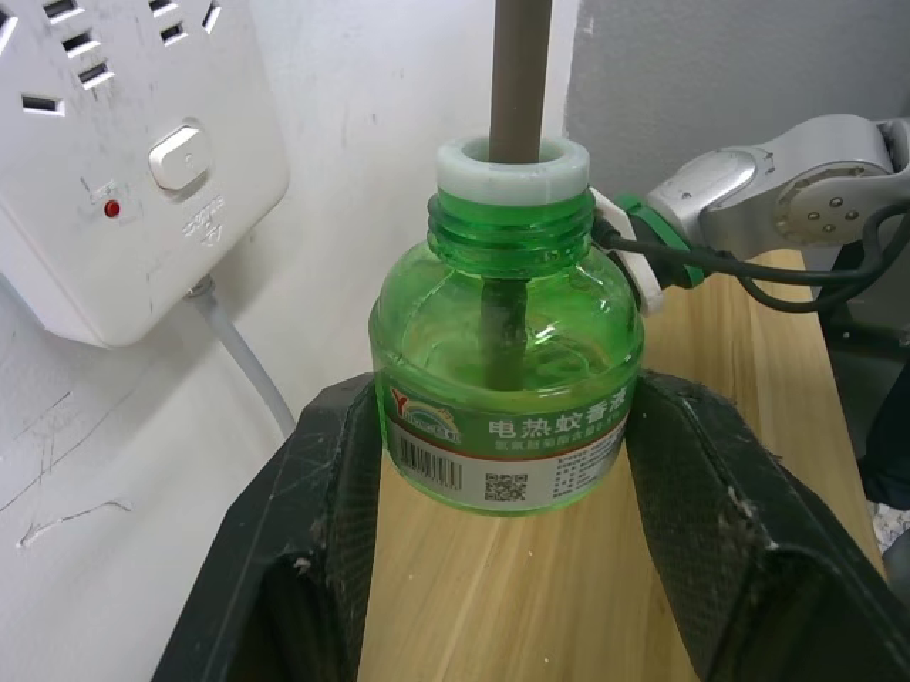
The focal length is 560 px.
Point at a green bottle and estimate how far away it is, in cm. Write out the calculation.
Pixel: (526, 448)
Edge pixels: (370, 326), (641, 326)
Size in pixels = 641 - 370 = 271 px
Actual size: about 4.3 cm
Distance = focal length * actual size / size in pixels = 560 * 4.3 / 271 = 8.9 cm
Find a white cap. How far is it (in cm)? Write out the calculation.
Pixel: (465, 176)
Edge pixels: (437, 171), (587, 171)
Size in pixels = 587 - 437 = 150 px
Actual size: about 2.0 cm
Distance = focal length * actual size / size in pixels = 560 * 2.0 / 150 = 7.5 cm
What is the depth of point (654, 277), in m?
0.282
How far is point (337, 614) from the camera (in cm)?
6.3
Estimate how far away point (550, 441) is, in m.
0.081
